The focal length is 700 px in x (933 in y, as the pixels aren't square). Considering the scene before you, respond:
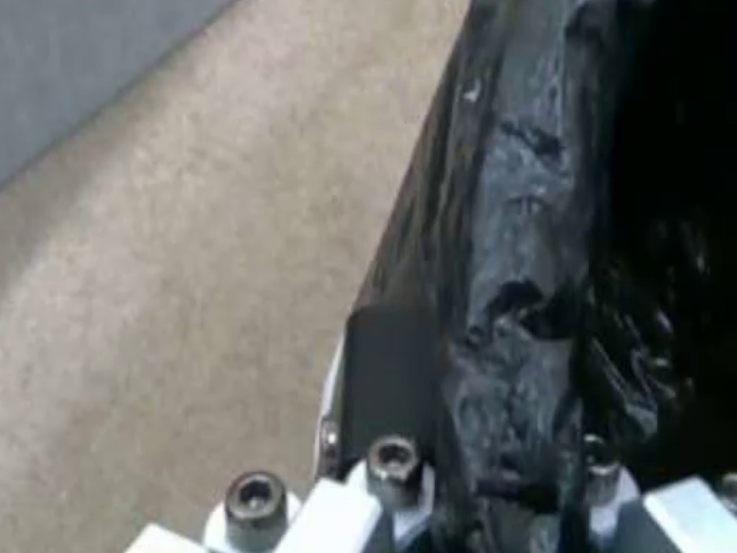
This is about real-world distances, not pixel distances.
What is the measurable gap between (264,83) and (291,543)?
0.531 metres

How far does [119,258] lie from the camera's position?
0.511 m

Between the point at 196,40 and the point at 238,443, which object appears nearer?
the point at 238,443

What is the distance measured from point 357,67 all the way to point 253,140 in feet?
0.350

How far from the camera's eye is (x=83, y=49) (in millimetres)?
519

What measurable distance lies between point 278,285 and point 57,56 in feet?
0.657

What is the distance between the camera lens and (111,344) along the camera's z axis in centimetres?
48.3

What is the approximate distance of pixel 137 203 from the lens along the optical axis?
0.532 m

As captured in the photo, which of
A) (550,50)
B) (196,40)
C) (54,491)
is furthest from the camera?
(196,40)

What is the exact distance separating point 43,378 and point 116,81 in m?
0.190

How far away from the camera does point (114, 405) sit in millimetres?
465

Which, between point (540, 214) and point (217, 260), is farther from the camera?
point (217, 260)

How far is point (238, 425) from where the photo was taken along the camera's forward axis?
0.465 metres

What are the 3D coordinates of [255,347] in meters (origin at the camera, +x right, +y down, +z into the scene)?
(-0.078, 0.037, 0.489)

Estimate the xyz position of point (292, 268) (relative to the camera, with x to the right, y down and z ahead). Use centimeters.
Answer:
(-5.5, -0.4, 51.8)

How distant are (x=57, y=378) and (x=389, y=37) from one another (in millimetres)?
346

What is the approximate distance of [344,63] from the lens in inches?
23.82

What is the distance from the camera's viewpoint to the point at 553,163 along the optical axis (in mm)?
105

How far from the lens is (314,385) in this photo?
47.9 cm

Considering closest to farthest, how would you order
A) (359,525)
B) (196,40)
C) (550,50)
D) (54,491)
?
(359,525) → (550,50) → (54,491) → (196,40)

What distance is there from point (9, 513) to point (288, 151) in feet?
0.908

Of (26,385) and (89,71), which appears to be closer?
(26,385)

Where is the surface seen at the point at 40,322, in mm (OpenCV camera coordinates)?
(-227, 24, 486)
